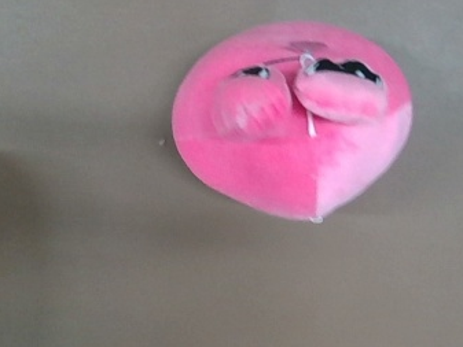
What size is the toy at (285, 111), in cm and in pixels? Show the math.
Actual span: about 17.1 cm
Opposite edges: (193, 68), (392, 161)
Span in pixels = sqrt((392 - 193)^2 + (161 - 68)^2) = 220 px
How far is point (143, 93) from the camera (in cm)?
49.1
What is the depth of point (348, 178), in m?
0.37
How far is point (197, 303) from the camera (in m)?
0.53
